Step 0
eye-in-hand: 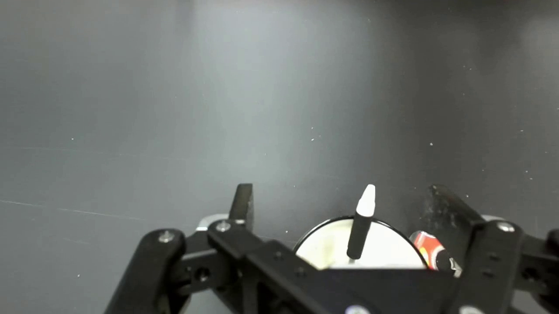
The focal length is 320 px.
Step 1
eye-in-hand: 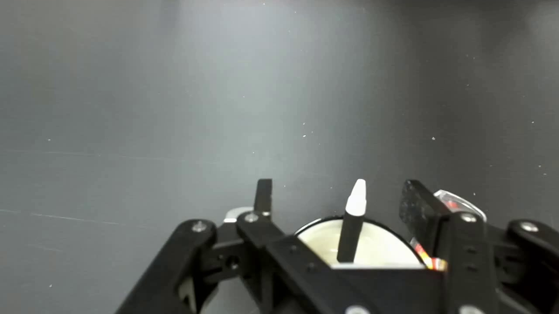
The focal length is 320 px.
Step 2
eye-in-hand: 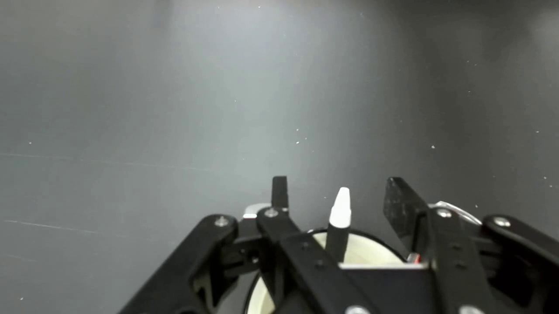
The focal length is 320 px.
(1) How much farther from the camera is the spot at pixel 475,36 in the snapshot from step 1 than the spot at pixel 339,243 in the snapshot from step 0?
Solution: 130 mm.
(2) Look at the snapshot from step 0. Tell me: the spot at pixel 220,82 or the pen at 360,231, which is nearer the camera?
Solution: The pen at 360,231.
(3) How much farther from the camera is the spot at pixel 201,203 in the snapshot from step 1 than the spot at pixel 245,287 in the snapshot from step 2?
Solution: 37 mm.
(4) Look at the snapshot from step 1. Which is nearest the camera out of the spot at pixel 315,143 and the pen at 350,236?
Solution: The pen at 350,236.
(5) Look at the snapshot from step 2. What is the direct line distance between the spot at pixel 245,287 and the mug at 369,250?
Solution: Approximately 113 mm.
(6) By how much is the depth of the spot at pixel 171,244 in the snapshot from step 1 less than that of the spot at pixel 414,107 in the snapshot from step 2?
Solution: 196 mm.
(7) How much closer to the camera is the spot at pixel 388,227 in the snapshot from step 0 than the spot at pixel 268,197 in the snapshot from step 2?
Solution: 59 mm.
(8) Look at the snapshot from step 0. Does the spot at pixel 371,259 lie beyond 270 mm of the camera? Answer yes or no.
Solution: No.
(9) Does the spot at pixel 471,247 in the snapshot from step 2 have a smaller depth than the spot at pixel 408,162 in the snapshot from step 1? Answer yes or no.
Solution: Yes.
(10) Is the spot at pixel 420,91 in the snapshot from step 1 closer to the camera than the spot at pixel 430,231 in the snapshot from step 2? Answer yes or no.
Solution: No.
